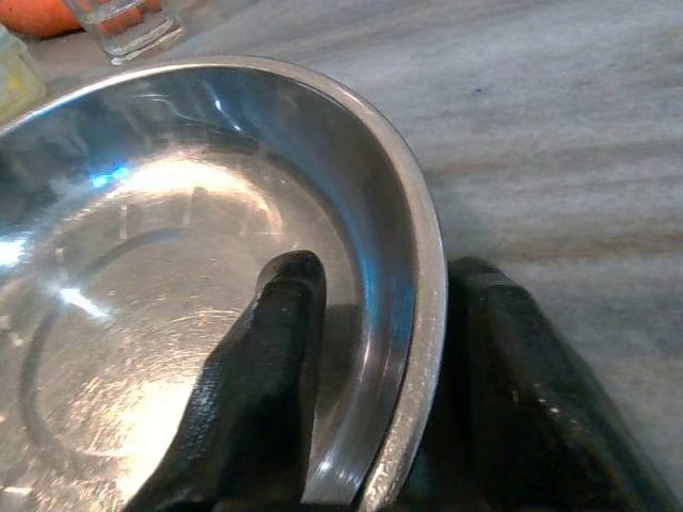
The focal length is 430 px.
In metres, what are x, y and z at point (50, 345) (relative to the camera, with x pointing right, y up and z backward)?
(-0.089, -0.030, -0.133)

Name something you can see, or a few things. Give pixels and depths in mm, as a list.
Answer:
- plate [160,244]: 146 mm

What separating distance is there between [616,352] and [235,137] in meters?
0.13

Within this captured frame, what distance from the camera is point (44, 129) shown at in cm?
14.7

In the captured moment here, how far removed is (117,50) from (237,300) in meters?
0.24

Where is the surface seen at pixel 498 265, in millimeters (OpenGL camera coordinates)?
(35, -3, -94)

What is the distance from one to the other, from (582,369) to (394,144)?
5.8cm

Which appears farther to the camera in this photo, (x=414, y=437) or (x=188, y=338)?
(x=188, y=338)

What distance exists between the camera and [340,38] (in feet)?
0.65

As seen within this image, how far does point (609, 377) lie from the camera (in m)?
0.07

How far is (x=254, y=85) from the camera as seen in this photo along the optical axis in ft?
0.43

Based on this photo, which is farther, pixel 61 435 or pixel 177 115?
pixel 177 115

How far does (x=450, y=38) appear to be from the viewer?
6.56 inches

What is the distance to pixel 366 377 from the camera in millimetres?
95

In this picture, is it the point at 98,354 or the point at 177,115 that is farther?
the point at 177,115

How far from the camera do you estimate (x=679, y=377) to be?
7.2 cm

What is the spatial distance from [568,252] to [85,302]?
0.462ft

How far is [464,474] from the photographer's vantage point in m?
0.07
